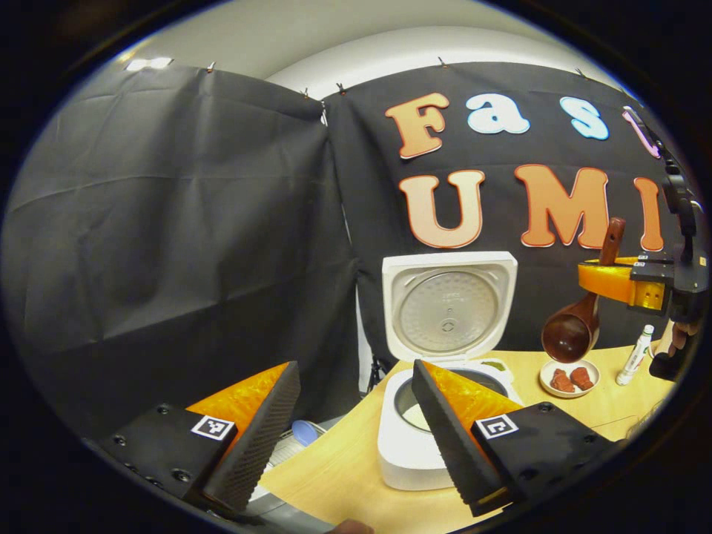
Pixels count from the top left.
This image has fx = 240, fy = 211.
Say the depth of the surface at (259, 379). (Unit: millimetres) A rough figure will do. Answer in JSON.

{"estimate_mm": 112}

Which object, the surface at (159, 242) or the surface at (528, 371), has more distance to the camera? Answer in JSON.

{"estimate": "surface at (528, 371)"}

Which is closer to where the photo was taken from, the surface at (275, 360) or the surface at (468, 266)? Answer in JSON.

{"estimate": "surface at (468, 266)"}

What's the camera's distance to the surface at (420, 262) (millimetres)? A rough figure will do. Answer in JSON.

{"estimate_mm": 361}

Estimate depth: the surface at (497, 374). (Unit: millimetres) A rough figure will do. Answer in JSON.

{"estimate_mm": 344}

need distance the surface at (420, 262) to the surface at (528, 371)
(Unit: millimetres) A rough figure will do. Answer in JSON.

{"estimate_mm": 581}

